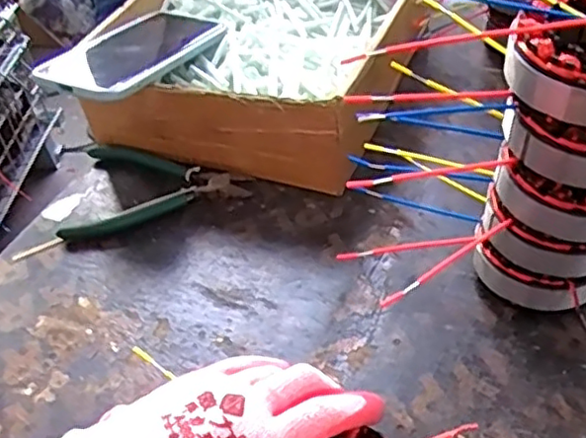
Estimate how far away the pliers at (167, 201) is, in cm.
55.7
